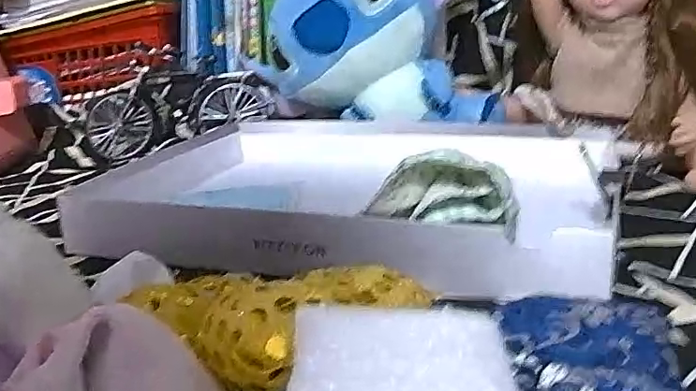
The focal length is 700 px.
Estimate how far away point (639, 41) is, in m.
0.491
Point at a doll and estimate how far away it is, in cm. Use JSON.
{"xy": [615, 36], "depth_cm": 49.4}
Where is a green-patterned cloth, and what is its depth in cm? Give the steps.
Location: (447, 200)
Opposite edges: (440, 224), (451, 149)
Size in pixels = √((451 − 440)² + (224 − 149)²) = 76 px
True size ≈ 3.4 cm
Distance = focal length × true size ÷ size in pixels = 700 × 3.4 ÷ 76 = 31.3 cm
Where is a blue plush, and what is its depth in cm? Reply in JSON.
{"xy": [353, 27], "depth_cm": 50.5}
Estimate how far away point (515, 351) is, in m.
0.210
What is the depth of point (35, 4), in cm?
61.9
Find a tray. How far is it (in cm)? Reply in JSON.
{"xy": [316, 247], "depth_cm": 32.0}
